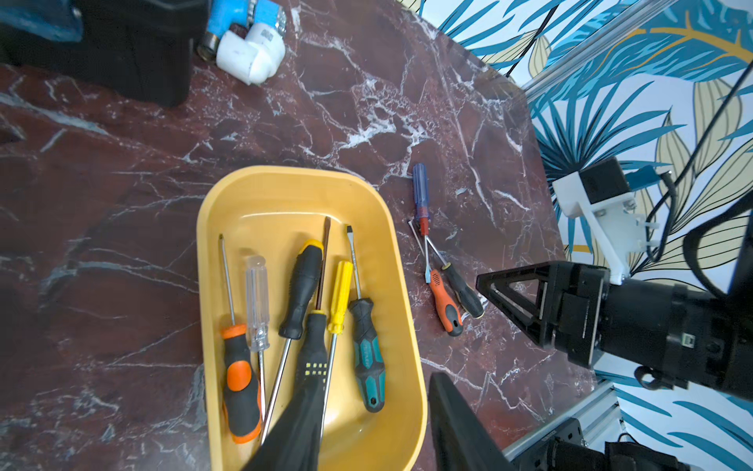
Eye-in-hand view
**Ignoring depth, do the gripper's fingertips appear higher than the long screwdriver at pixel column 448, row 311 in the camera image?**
No.

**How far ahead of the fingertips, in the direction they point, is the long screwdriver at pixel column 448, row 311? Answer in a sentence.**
The long screwdriver at pixel column 448, row 311 lies ahead of the gripper tips, along the gripper axis, by 19.9 centimetres.

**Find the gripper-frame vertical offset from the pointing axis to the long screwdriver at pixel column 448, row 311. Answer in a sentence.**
The up/down move of the end effector in its own frame that lines it up with the long screwdriver at pixel column 448, row 311 is 14.8 centimetres down.

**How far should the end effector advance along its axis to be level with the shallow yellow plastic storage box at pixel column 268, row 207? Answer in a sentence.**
The forward offset of the shallow yellow plastic storage box at pixel column 268, row 207 from the gripper's fingertips along the approach axis is 17.7 centimetres.

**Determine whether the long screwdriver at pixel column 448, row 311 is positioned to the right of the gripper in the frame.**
yes

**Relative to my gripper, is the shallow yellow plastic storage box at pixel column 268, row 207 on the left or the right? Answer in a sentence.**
From the hand's current position, the shallow yellow plastic storage box at pixel column 268, row 207 is to the left.

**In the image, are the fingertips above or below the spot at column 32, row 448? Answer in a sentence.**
In the image, the fingertips are above the spot at column 32, row 448.

